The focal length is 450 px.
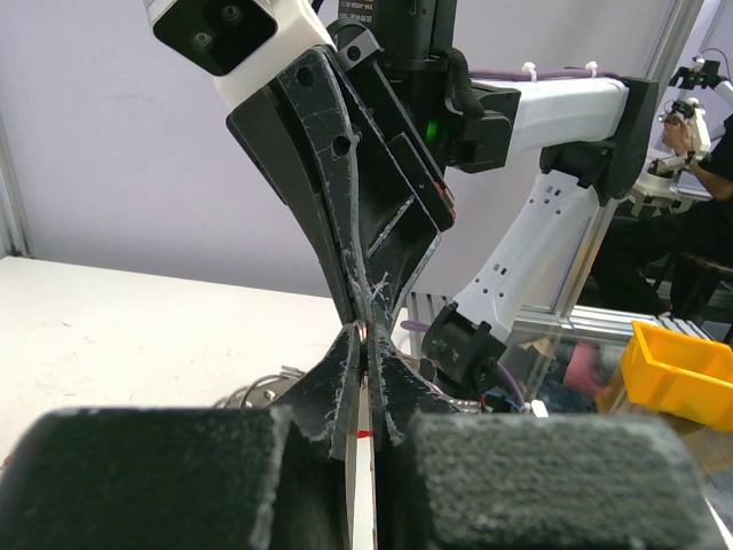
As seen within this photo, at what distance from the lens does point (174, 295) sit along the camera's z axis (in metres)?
0.73

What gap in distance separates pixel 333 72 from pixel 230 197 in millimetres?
622

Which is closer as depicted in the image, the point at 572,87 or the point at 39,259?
the point at 572,87

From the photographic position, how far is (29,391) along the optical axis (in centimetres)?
51.9

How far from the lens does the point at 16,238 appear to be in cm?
80.4

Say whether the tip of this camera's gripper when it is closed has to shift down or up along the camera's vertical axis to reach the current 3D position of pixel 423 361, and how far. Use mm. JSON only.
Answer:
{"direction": "down", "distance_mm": 83}

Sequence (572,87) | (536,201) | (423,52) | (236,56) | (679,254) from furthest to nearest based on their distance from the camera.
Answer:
(679,254) → (536,201) → (572,87) → (423,52) → (236,56)

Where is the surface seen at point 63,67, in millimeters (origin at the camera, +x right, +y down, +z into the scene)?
(-463, -324, 677)

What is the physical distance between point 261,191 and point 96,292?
1.006 ft

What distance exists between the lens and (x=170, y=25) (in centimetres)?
18.1

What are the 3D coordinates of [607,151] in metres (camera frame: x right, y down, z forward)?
(0.244, -0.130, 0.452)

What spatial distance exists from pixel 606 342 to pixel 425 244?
0.76 m

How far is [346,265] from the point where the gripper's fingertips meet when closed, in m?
0.04

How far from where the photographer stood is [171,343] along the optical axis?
627mm

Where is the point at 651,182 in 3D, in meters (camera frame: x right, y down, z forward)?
(1.078, -0.367, 1.687)

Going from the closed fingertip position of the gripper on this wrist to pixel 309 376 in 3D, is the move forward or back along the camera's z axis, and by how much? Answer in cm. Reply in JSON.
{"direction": "back", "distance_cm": 5.1}

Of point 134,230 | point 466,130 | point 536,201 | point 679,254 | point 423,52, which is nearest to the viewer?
point 423,52

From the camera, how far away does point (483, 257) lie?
0.82m

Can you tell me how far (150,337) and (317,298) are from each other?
0.892ft

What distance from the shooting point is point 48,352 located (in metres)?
0.58

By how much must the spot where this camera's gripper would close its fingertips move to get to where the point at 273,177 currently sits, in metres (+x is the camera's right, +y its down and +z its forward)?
(-0.042, -0.064, 0.051)

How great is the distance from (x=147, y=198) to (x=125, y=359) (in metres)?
0.31

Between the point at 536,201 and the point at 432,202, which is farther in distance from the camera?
the point at 536,201

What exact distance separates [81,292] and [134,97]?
0.32 meters

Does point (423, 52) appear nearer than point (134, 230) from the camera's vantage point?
Yes

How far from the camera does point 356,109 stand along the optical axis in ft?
0.63

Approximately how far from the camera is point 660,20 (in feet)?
2.06
